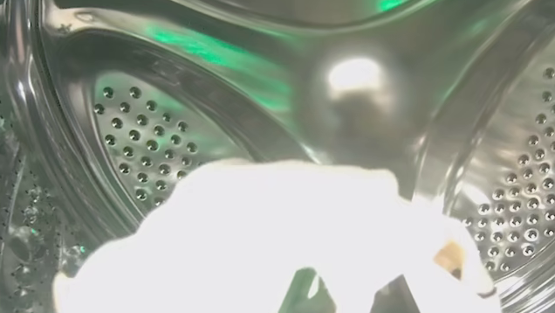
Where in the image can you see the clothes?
(213, 295)

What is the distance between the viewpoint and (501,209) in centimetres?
33.3

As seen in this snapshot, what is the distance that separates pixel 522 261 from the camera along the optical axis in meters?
0.33

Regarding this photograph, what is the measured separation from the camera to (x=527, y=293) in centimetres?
32.4

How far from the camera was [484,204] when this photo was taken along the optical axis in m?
0.34
